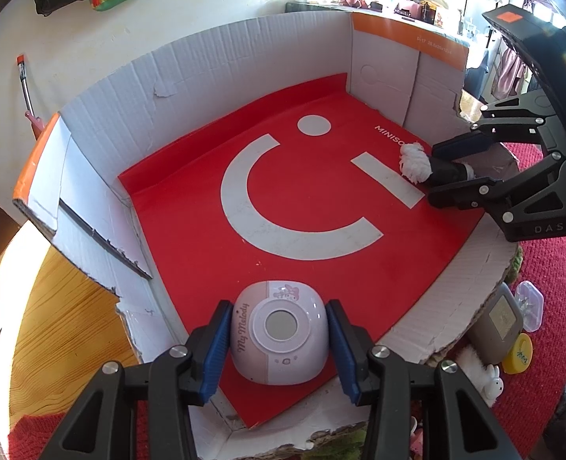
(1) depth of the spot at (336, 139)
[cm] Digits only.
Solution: 20.2
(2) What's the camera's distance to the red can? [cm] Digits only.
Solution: Not in view
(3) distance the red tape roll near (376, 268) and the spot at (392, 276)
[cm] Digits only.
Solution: Red tape roll not visible
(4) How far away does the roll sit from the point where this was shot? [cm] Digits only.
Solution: 15.7
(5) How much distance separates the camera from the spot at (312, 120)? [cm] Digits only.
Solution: 21.7
